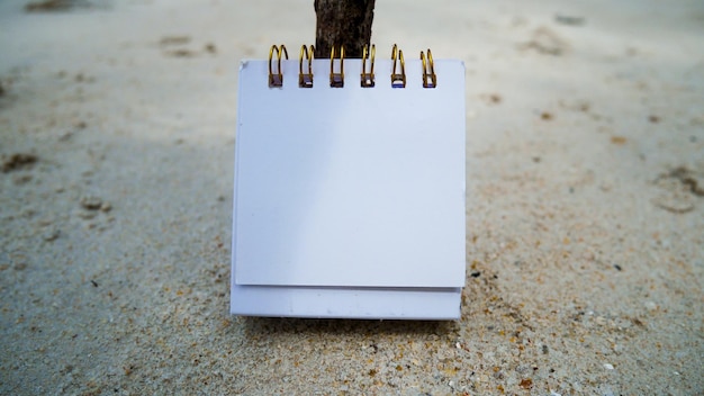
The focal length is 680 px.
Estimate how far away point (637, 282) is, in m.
0.299
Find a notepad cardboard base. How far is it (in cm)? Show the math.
Pixel: (345, 303)
Opposite edges: (233, 300), (458, 305)
Size in pixels = sqrt((458 - 233)^2 + (305 - 300)^2) = 225 px
Physical size: about 8.0 cm
Distance from the camera = focal length * physical size / size in pixels = 680 * 8.0 / 225 = 24.2 cm
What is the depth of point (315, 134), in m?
0.241
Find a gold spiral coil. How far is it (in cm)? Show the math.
Pixel: (395, 75)
Opposite edges: (395, 44), (399, 87)
Size in pixels = sqrt((399 - 395)^2 + (87 - 44)^2) = 43 px
Physical size: about 1.5 cm
Distance from the camera = focal length * physical size / size in pixels = 680 * 1.5 / 43 = 23.7 cm
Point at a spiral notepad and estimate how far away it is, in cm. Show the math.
Pixel: (350, 187)
Opposite edges: (343, 315), (366, 50)
Size in pixels = sqrt((366 - 343)^2 + (315 - 50)^2) = 266 px
Physical size: about 9.5 cm
Distance from the camera = focal length * physical size / size in pixels = 680 * 9.5 / 266 = 24.3 cm
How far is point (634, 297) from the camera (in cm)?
28.9
